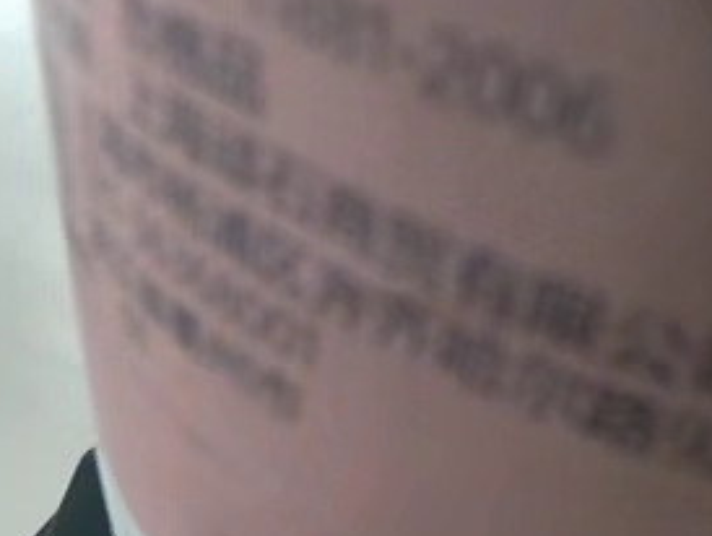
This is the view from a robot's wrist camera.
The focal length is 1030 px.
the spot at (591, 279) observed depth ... 1.8 inches
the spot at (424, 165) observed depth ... 1.9 inches
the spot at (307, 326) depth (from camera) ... 2.0 inches
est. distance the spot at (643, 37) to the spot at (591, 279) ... 0.4 inches
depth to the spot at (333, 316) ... 2.0 inches
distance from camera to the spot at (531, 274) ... 1.8 inches
